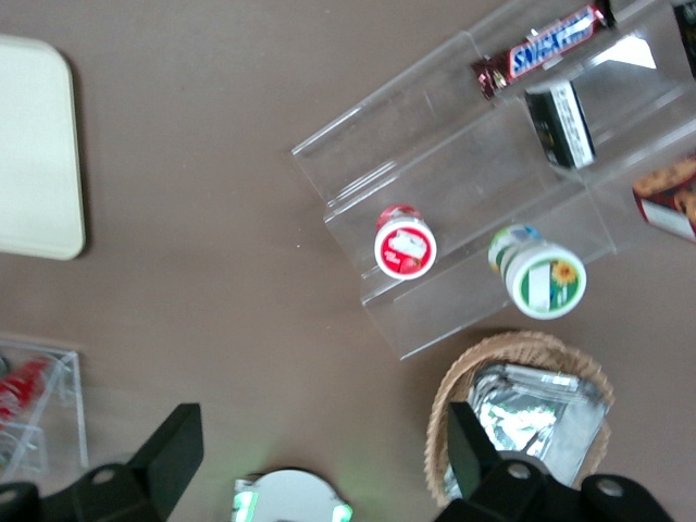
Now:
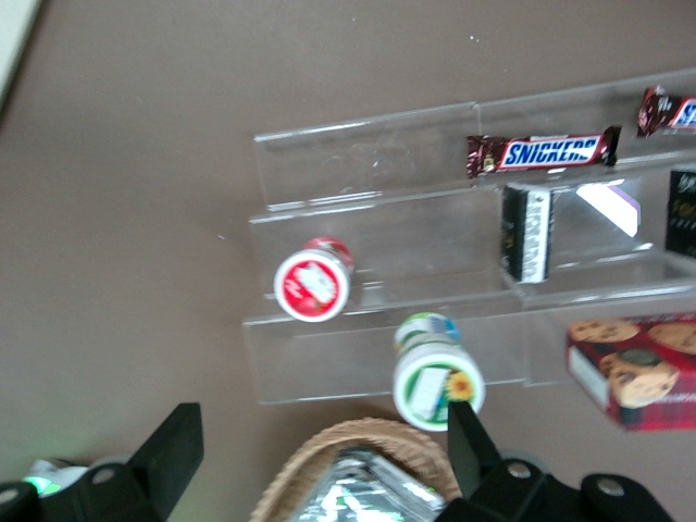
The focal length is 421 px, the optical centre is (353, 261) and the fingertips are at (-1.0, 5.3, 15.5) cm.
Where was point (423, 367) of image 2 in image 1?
[528, 270]
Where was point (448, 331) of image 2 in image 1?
[530, 235]
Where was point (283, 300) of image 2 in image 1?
[388, 270]
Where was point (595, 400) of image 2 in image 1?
[683, 237]
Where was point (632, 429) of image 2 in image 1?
out of view
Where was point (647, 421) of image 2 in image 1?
out of view
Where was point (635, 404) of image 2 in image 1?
out of view
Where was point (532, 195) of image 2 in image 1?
[554, 91]
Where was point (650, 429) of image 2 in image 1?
out of view
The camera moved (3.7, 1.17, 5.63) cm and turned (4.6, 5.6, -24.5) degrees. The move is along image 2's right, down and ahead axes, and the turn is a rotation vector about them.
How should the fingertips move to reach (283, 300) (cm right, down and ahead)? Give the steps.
In image 1: (388, 270)
Lens distortion: small
With the camera's turn undone = (388, 270) rotated by (-4.6, -5.6, 24.5) degrees = (334, 308)
Parallax in x = 334 - 283 = 51 px
Pixels from centre = 334 - 353 = -19 px
Depth = (focal length · move right - pixels from centre · move ahead) / parallax = (421 · 3.7 - (-19) · 5.63) / 51 = (1557.7 - (-106.97)) / 51 = 1664.67 / 51 = 32.6 cm
Right of the camera = (x - centre x) · depth / focal length = (283 - 353) · 32.6 / 421 = -5.4 cm
Down from the camera = (y - centre y) · depth / focal length = (300 - 261) · 32.6 / 421 = 3.0 cm
Offset = (right, down, depth) - fingertips = (-5.4, 3.0, 32.6) - (-1.0, 5.3, 15.5) = (-4.4, -2.3, 17.1) cm
Between the fingers? no
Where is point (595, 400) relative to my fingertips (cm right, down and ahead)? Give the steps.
In image 1: (683, 237)
Lens distortion: small
With the camera's turn undone = (683, 237) rotated by (-4.6, -5.6, 24.5) degrees = (600, 393)
Parallax in y = 393 - 400 = -7 px, too small to triangulate
Depth ≈ 29.0 cm
Right of the camera ≈ 16.9 cm
Down from the camera ≈ 9.7 cm
Offset = (right, down, depth) - fingertips = (16.9, 9.7, 29.0) - (-1.0, 5.3, 15.5) = (17.9, 4.4, 13.5) cm
Between the fingers? no
